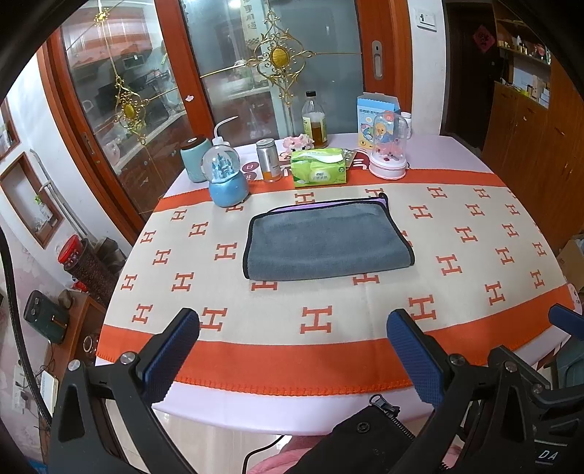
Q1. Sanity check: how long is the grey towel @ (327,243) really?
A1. 298mm

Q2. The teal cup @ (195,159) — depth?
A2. 611mm

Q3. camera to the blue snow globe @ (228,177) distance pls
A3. 508mm

